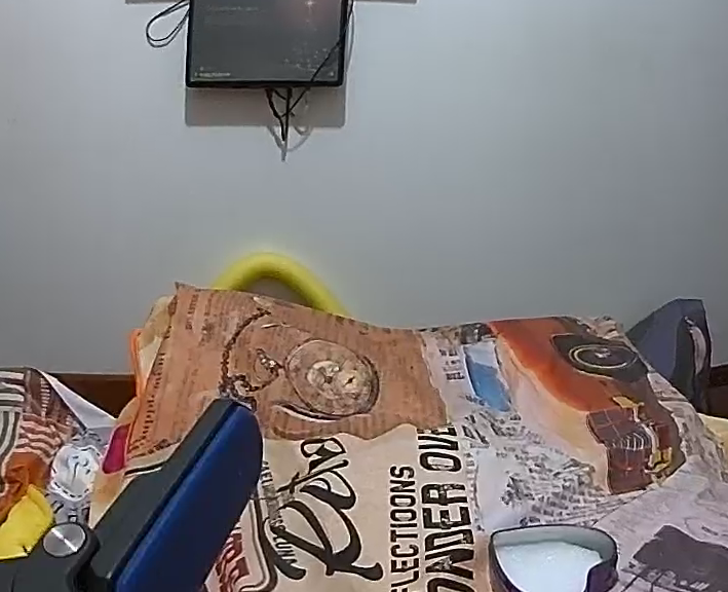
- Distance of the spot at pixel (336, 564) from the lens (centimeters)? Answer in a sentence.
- The spot at pixel (336, 564) appears at a camera distance of 48 cm.
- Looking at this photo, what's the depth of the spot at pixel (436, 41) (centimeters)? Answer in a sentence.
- From where the picture was taken, the spot at pixel (436, 41) is about 151 cm away.
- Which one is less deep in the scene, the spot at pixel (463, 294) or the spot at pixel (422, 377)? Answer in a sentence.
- Of the spot at pixel (422, 377) and the spot at pixel (463, 294), the one nearer the lens is the spot at pixel (422, 377).
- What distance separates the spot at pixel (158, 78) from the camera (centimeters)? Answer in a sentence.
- The estimated depth of the spot at pixel (158, 78) from the camera is 149 cm.
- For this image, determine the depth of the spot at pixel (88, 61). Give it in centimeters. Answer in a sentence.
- The spot at pixel (88, 61) lies at roughly 146 cm from the camera.
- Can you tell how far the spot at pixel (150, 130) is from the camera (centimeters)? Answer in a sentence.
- From where the picture was taken, the spot at pixel (150, 130) is about 153 cm away.
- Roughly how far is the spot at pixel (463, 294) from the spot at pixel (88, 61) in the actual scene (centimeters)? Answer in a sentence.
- Going straight from the spot at pixel (463, 294) to the spot at pixel (88, 61) covers 120 cm.
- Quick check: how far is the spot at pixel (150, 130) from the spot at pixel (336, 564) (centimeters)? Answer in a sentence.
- The spot at pixel (336, 564) lies at a distance from the spot at pixel (150, 130) of about 133 cm.
